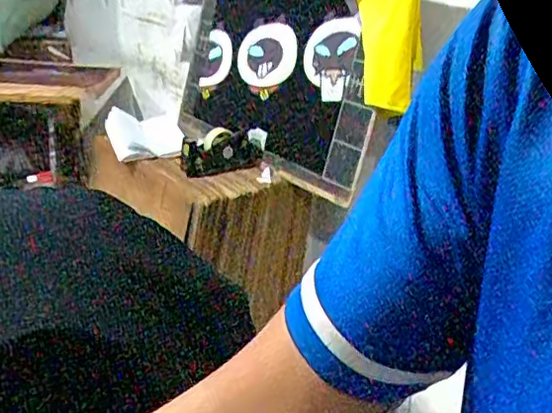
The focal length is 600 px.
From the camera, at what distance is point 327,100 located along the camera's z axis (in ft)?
4.842

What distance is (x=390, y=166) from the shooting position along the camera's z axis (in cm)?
29.0

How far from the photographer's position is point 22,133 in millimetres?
2555

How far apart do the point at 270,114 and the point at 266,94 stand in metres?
0.058

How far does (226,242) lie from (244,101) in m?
0.427

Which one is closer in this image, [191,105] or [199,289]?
[199,289]

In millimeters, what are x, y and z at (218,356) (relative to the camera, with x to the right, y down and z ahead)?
(-167, 432, 1728)

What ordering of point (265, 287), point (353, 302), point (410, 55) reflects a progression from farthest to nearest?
point (265, 287) > point (410, 55) > point (353, 302)

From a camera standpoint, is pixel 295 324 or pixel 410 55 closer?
pixel 295 324

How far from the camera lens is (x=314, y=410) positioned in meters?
0.301

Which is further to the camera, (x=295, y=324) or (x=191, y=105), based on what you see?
(x=191, y=105)

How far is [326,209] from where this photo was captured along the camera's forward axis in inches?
73.05

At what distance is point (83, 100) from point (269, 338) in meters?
2.469

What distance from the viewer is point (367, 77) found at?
1365mm

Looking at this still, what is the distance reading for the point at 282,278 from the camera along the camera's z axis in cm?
178.5

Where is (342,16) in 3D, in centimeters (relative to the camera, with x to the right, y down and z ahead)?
(15.3, -43.8, 136.5)

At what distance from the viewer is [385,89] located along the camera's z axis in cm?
135.9

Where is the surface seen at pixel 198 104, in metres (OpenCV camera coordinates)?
(-0.251, -0.330, 1.924)

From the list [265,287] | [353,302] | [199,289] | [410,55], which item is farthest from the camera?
[265,287]

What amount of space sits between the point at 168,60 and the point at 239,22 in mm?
834

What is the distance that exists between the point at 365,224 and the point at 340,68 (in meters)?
1.213

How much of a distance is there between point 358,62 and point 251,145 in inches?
16.56

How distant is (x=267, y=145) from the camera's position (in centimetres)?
163.9
